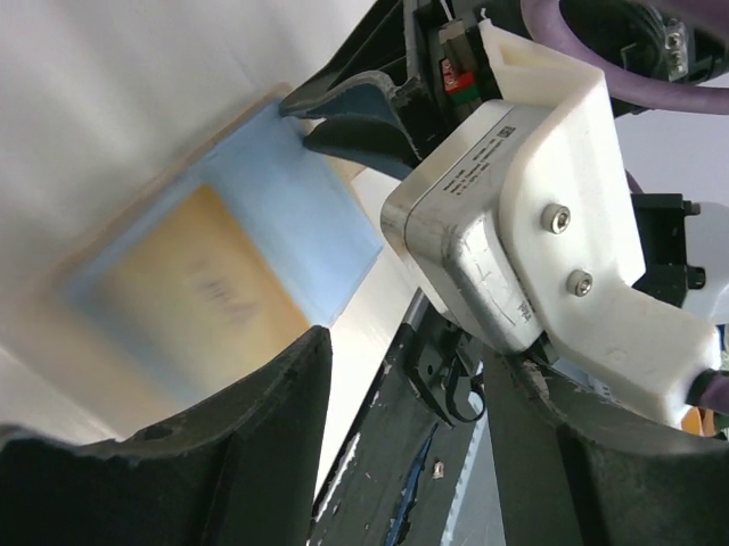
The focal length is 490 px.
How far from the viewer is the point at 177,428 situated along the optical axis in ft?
0.255

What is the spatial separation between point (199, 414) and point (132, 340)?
100 millimetres

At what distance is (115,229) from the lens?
17.2cm

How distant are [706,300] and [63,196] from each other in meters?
0.292

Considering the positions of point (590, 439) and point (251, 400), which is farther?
point (251, 400)

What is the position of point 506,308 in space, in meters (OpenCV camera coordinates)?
(0.028, 0.007, 0.096)

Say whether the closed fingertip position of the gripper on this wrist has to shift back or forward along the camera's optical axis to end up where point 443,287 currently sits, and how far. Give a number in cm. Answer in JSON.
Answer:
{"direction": "back", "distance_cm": 4.9}

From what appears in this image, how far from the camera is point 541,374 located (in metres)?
0.098

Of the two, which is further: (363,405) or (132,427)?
(363,405)

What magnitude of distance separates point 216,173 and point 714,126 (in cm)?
54.0

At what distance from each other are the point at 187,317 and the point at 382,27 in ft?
0.429

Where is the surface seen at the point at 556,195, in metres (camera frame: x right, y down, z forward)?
(0.036, -0.015, 0.090)

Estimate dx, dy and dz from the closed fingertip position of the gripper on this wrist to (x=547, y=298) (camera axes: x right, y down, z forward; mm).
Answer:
(24, -14, -53)

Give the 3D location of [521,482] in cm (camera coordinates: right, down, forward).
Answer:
(3.0, 4.1, 9.2)

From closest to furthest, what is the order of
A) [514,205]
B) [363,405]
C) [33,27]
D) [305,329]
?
[514,205]
[33,27]
[305,329]
[363,405]

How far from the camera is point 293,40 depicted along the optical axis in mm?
246

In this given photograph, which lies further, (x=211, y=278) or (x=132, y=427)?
(x=211, y=278)

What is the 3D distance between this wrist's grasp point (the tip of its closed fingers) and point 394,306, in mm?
149

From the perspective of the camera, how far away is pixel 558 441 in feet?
0.225

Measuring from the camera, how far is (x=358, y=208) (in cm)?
27.6

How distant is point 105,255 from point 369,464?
16.8 cm

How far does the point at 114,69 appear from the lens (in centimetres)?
17.5

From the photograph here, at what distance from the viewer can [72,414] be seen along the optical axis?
0.514ft

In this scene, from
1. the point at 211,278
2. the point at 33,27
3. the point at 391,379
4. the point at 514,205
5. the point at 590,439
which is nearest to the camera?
the point at 590,439

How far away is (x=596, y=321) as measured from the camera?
10.4 cm

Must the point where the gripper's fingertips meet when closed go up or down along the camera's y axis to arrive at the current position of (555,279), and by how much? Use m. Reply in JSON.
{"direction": "up", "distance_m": 0.018}

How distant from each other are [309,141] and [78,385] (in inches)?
5.49
